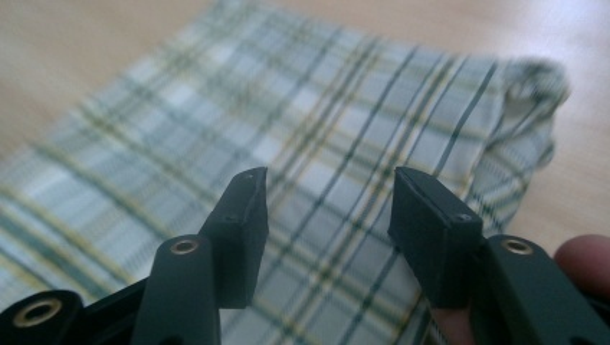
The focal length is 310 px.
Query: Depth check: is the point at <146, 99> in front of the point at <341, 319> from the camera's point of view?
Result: Nope
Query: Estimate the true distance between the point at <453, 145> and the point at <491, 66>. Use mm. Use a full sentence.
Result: The point at <453, 145> and the point at <491, 66> are 65 mm apart.
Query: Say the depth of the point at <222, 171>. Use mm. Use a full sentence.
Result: Seen from the camera, the point at <222, 171> lies at a depth of 143 mm.
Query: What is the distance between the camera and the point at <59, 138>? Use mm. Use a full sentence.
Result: Seen from the camera, the point at <59, 138> lies at a depth of 158 mm.
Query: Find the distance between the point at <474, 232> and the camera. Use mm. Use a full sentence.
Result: The point at <474, 232> has a depth from the camera of 68 mm.
